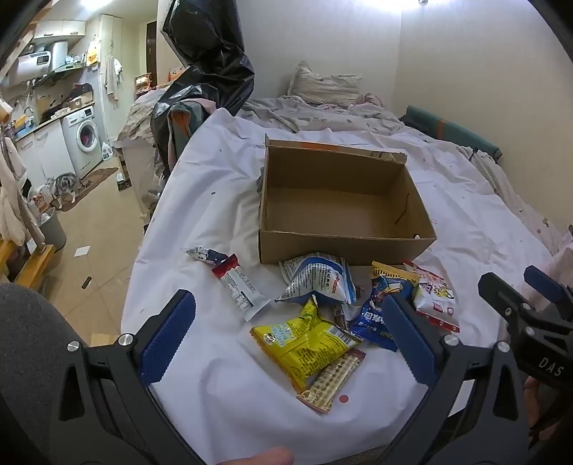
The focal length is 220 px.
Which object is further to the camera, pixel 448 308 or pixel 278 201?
pixel 278 201

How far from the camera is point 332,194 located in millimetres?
453

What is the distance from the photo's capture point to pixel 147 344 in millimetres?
60

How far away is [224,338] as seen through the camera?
243mm

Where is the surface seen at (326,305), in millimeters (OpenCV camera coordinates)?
(52, 102, 282)

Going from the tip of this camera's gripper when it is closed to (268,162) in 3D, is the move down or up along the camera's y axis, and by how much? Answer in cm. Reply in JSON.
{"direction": "up", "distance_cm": 14.8}

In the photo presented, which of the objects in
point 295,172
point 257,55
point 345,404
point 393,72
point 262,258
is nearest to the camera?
point 345,404

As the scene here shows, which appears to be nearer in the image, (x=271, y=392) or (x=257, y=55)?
(x=271, y=392)

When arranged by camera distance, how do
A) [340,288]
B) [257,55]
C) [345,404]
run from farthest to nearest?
1. [257,55]
2. [340,288]
3. [345,404]

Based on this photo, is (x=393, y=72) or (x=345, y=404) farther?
(x=393, y=72)

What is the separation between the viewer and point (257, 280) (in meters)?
0.319

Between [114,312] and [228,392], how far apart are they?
2.886 ft

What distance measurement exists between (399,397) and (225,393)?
0.197 m

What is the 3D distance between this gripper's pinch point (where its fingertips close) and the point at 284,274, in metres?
0.197

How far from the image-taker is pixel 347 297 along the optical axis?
0.249 metres

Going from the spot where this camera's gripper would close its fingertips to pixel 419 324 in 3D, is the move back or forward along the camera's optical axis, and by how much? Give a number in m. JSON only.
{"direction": "back", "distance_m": 0.059}

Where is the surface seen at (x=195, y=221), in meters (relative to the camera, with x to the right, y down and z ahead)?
(-0.185, -0.016, 0.416)

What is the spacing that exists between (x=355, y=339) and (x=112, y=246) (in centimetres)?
132.0

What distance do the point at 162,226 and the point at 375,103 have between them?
5.472 ft

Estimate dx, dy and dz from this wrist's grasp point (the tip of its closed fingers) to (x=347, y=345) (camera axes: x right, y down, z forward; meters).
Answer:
(0.068, 0.097, 0.090)

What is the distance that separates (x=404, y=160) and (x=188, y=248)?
18.03 inches

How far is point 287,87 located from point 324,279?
1.695 m

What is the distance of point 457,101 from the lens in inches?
39.49

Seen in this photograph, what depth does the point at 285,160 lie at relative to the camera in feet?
1.292

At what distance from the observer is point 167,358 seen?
0.228 feet

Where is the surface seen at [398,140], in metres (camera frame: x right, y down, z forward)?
(0.492, -0.395, 0.836)

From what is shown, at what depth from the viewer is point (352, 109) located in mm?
1206
